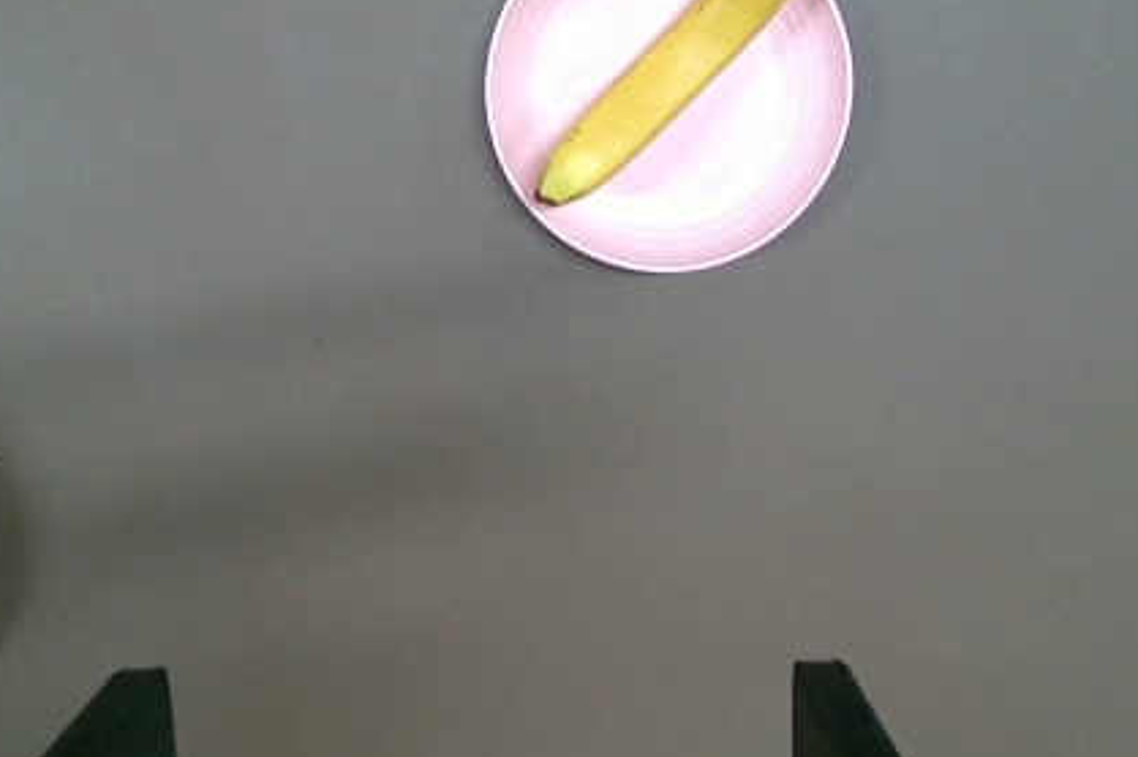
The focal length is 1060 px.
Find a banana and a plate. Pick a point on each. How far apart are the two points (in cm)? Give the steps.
Banana: at (681, 63), depth: about 53.6 cm
Plate: at (769, 175), depth: about 58.5 cm
Gap across the image: about 7.4 cm
Depth gap = 58.5 - 53.6 = 4.9 cm
Total distance = sqrt(gap across the image^2 + depth gap^2) = sqrt(7.4^2 + 4.9^2) = 8.9 cm
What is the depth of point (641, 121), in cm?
53.4
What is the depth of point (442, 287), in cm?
60.9
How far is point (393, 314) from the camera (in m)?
0.612
